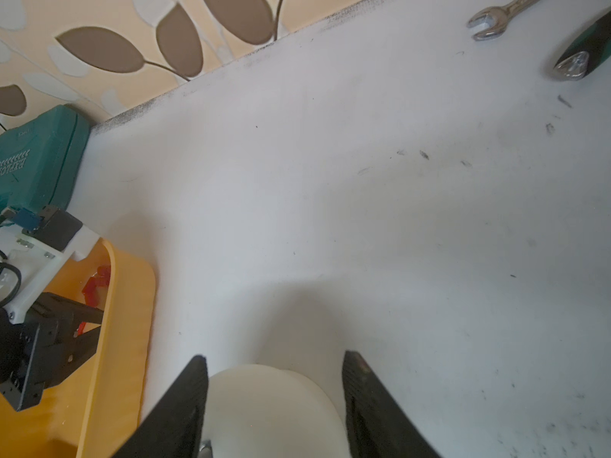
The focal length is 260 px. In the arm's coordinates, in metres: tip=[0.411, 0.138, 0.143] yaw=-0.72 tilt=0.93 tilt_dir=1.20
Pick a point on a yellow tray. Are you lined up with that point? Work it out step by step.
Yellow tray: pixel (93, 420)
Where the gripper would land if it went straight down: (340, 353)
Error right in the image ≈ -0.199 m
Error up in the image ≈ -0.051 m
Image right, in the arm's axes = (cos(yaw), sin(yaw)) = (cos(-0.72), sin(-0.72)) = (0.752, -0.659)
Image up, in the arm's axes = (-sin(yaw), cos(yaw)) = (0.659, 0.752)
Move = error right × image right + error up × image up = -0.199 × (0.752, -0.659) + (-0.051) × (0.659, 0.752) = (-0.183, 0.093) m
New position = tip + move = (0.411, 0.138) + (-0.183, 0.093) = (0.228, 0.231) m
Length of the move = √((-0.183)² + 0.093²) = 0.205 m
Lined up (within 0.02 m)? 0.205 ≥ 0.02, so no
